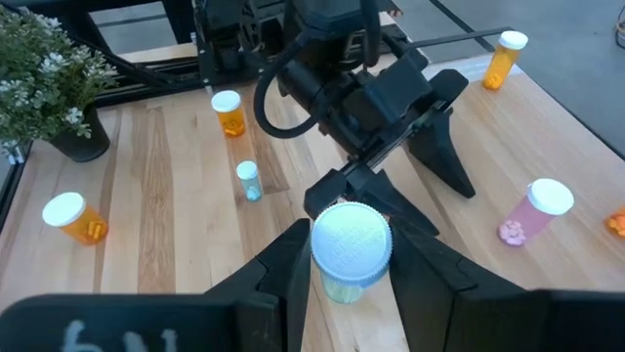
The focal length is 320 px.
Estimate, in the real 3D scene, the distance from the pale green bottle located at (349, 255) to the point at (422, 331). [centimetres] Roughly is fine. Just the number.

3

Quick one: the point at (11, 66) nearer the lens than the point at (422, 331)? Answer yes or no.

No

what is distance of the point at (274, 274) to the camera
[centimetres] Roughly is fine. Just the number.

7

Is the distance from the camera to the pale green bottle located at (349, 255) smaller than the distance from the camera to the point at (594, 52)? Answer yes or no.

Yes

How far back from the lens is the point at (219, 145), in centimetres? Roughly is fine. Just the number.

53

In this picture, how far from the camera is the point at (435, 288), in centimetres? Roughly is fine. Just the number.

7

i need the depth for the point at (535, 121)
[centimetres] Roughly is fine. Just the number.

55

